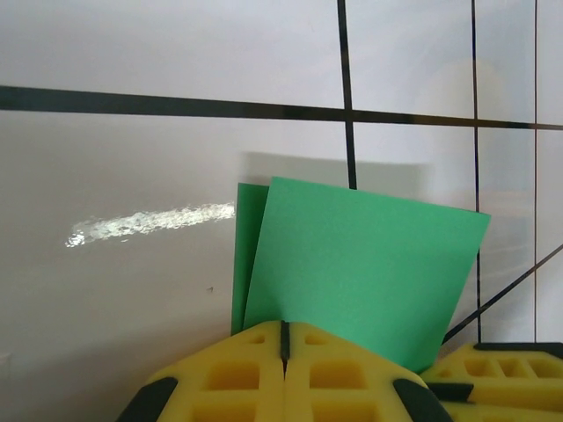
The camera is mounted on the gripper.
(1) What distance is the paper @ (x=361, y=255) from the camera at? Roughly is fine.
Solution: roughly 11 cm
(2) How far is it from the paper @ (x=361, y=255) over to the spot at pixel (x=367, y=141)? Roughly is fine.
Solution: roughly 4 cm
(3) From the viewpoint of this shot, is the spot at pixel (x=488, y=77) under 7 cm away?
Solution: no
